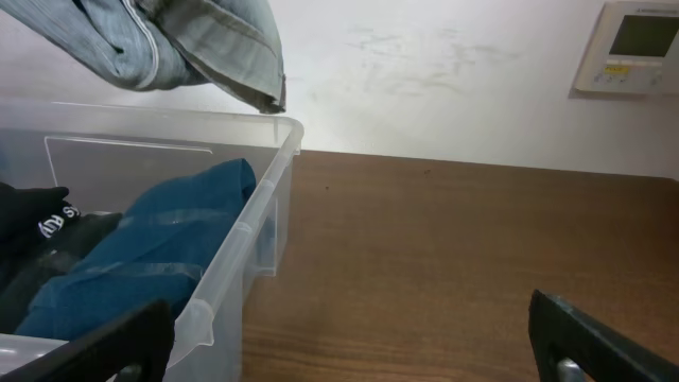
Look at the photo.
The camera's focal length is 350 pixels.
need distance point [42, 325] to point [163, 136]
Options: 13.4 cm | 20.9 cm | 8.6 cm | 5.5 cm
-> 20.9 cm
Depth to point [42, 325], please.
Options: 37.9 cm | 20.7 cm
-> 20.7 cm
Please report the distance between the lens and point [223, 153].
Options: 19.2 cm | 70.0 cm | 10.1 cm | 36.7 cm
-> 36.7 cm
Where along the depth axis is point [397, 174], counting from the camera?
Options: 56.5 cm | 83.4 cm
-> 56.5 cm
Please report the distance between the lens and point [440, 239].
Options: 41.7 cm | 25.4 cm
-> 41.7 cm
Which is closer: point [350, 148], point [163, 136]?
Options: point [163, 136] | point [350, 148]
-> point [163, 136]
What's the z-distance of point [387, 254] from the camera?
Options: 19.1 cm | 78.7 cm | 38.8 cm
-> 38.8 cm
